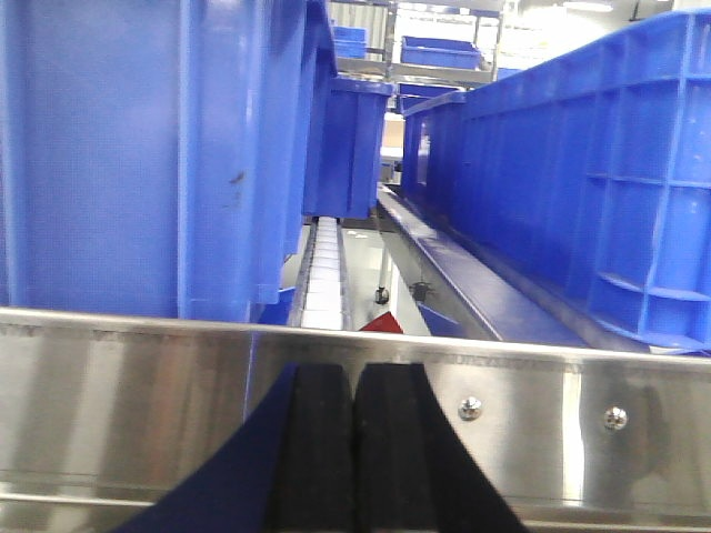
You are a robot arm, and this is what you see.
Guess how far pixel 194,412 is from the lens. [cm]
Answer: 21.8cm.
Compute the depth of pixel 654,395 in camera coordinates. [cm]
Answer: 23.4cm.
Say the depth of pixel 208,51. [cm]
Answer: 21.3cm.
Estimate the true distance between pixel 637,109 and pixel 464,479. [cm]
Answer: 27.4cm.
